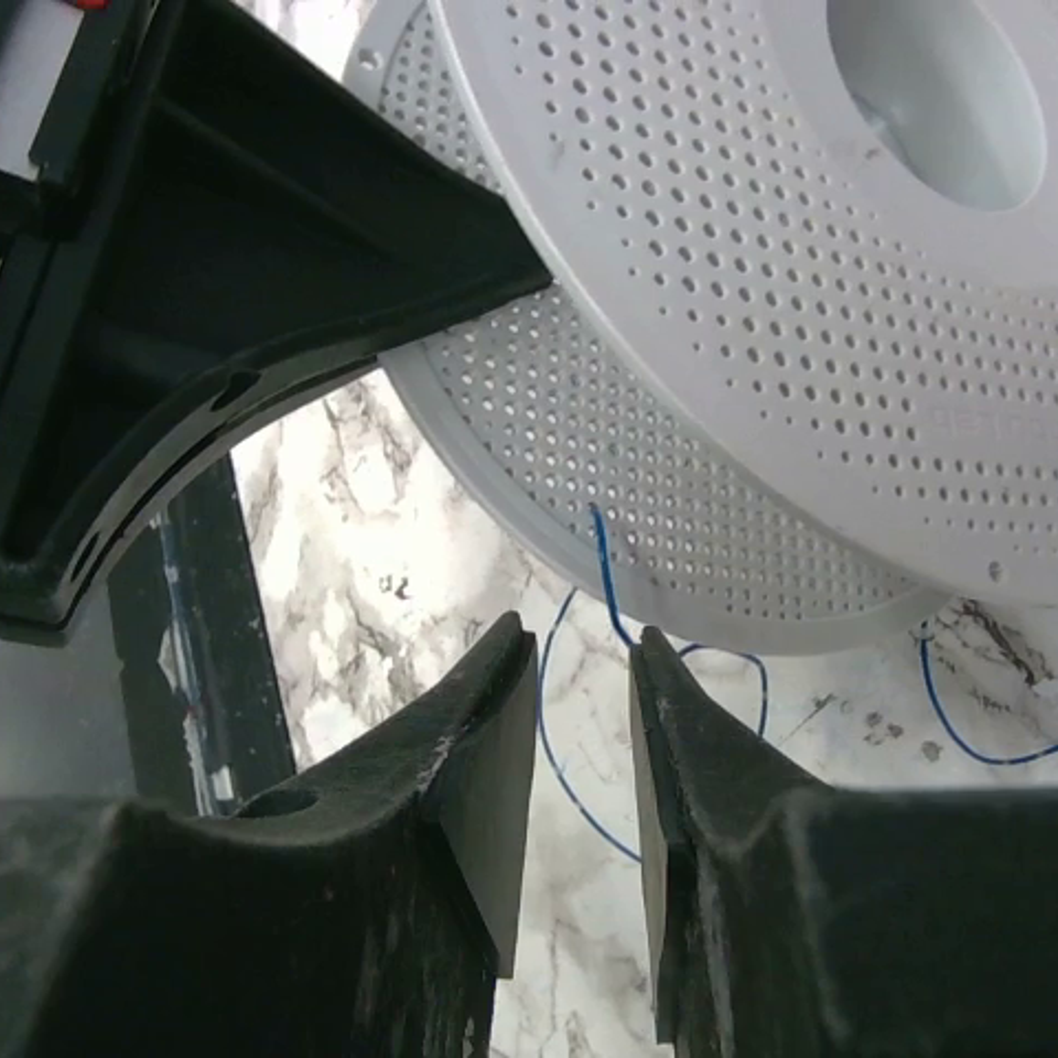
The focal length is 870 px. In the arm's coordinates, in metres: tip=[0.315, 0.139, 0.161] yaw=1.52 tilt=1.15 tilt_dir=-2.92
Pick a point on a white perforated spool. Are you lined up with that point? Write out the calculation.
White perforated spool: at (995, 364)
Where the gripper would land if it went straight down: (841, 674)
Offset right in the image ≈ 0.068 m
Offset up in the image ≈ 0.044 m
Image right, in the arm's axes = (cos(yaw), sin(yaw)) = (cos(1.52), sin(1.52)) = (0.051, 0.999)
Image up, in the arm's axes = (-sin(yaw), cos(yaw)) = (-0.999, 0.051)
Move = offset right × image right + offset up × image up = 0.068 × (0.051, 0.999) + 0.044 × (-0.999, 0.051) = (-0.040, 0.070) m
New position = tip + move = (0.315, 0.139) + (-0.040, 0.070) = (0.275, 0.209) m
Distance to move = √((-0.040)² + 0.070²) = 0.081 m
Lined up (within 0.02 m)? 0.081 ≥ 0.02, so no
